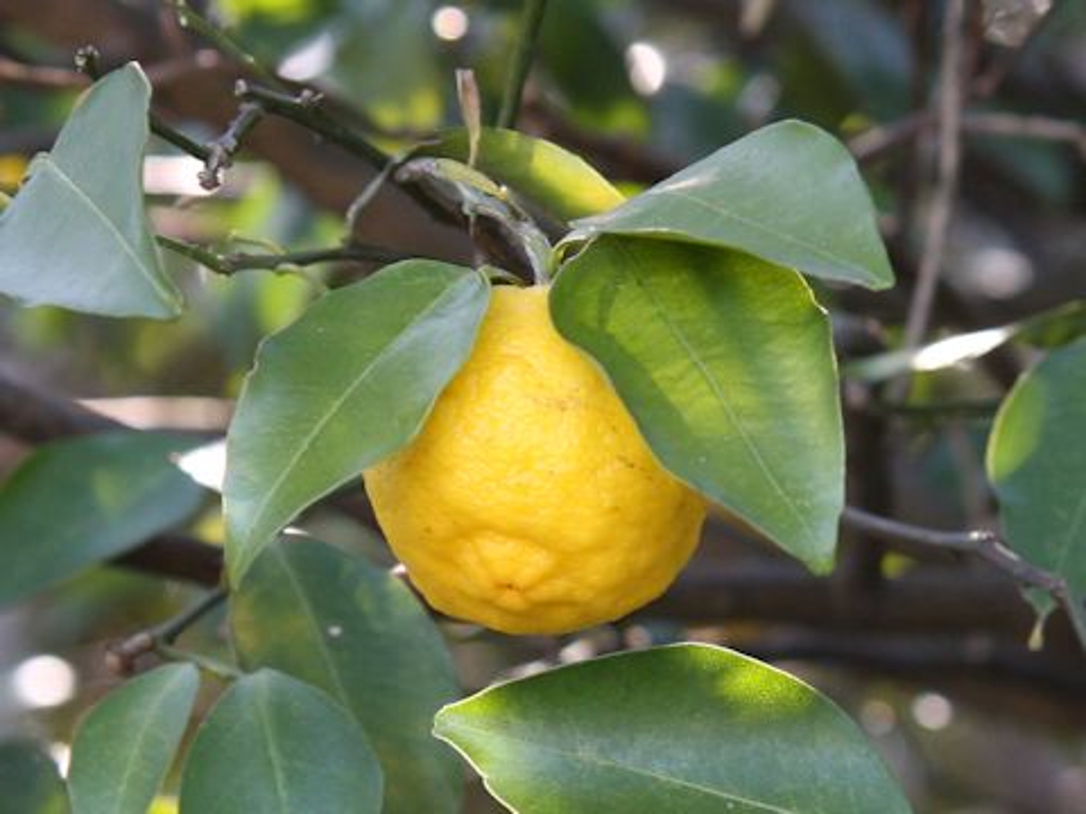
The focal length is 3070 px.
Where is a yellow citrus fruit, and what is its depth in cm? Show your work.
Pixel: (532, 487)
Edge pixels: (483, 324), (596, 622)
Size in pixels = √((596 − 483)² + (622 − 324)²) = 319 px
Real size ≈ 6.6 cm
Distance = focal length × real size / size in pixels = 3070 × 6.6 / 319 = 63.5 cm
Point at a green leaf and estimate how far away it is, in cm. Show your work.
Pixel: (720, 376)
Edge pixels: (600, 238), (835, 541)
Size in pixels = √((835 − 600)² + (541 − 238)²) = 383 px
Real size ≈ 7.7 cm
Distance = focal length × real size / size in pixels = 3070 × 7.7 / 383 = 61.7 cm
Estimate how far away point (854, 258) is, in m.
0.596
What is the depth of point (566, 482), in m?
0.634
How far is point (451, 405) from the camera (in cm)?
64.0
